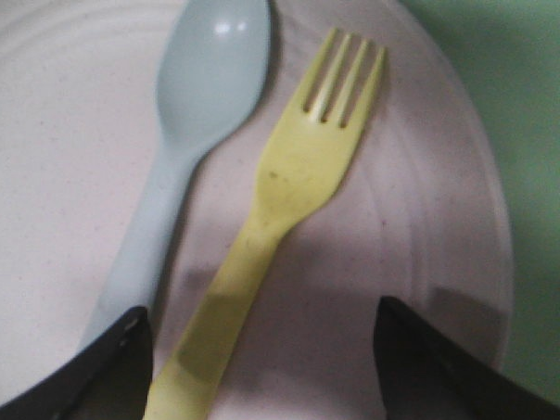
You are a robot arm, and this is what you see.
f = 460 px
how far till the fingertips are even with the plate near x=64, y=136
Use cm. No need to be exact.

5

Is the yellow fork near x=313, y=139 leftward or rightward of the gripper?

right

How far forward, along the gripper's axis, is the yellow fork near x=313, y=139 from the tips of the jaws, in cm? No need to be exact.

3

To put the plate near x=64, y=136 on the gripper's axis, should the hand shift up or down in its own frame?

up

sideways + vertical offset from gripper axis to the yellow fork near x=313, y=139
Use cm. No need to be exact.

right by 1, up by 4

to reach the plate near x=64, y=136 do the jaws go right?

no

